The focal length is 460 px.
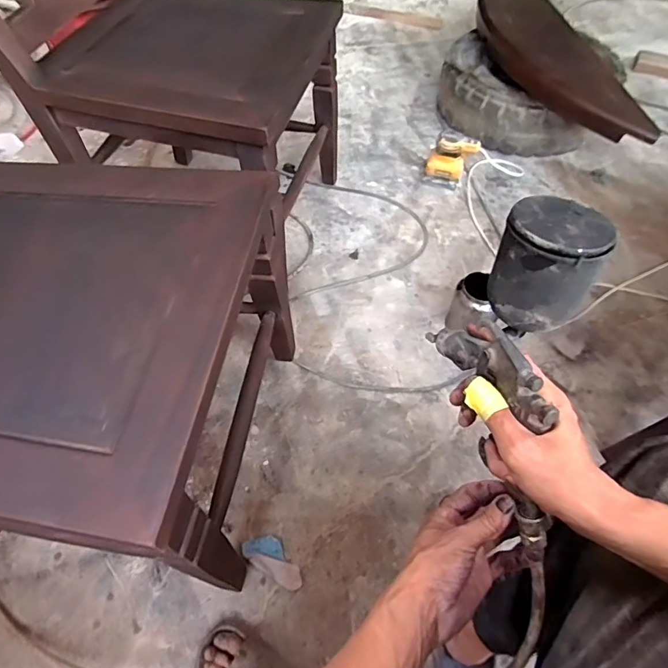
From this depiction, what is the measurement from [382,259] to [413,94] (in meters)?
0.810

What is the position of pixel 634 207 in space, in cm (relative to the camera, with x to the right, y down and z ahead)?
(82.9, -34.9, 128.0)

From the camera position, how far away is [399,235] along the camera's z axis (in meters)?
1.216

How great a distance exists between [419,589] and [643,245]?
3.824 feet

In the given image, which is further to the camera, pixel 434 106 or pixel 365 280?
pixel 434 106

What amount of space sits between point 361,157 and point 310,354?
730mm

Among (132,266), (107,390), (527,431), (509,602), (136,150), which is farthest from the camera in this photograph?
(136,150)

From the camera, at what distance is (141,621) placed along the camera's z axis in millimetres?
748

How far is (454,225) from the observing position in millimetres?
1240

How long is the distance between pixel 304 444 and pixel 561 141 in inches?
46.71

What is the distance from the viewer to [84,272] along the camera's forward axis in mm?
510

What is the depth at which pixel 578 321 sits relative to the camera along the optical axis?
3.452 feet

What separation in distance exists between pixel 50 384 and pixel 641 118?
1.427 m

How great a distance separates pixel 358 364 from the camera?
3.264 feet

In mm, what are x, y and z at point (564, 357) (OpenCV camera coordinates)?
(500, 49, 1013)

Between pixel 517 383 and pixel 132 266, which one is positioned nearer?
pixel 517 383

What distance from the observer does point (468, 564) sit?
1.276ft

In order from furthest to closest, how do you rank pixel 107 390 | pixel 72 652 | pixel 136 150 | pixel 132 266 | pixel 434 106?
pixel 434 106 > pixel 136 150 > pixel 72 652 > pixel 132 266 > pixel 107 390

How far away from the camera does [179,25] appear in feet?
2.972

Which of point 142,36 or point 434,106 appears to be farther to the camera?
point 434,106

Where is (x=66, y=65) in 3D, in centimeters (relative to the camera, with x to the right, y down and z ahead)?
(-48.2, -48.3, 80.8)

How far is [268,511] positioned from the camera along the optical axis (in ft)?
2.725

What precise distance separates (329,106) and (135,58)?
0.455 metres
